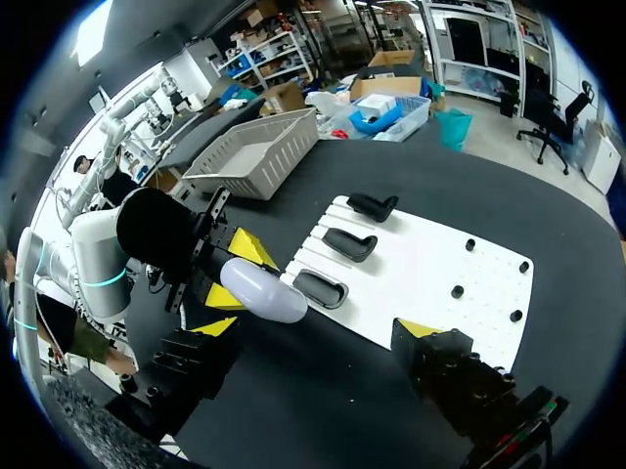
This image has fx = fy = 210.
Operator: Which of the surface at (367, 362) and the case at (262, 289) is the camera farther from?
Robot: surface at (367, 362)
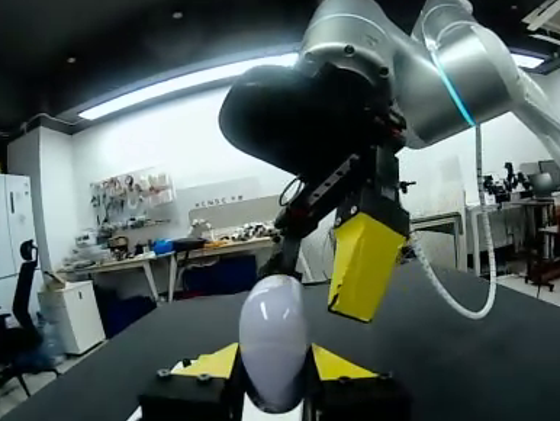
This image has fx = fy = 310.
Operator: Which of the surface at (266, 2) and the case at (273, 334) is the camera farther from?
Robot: surface at (266, 2)
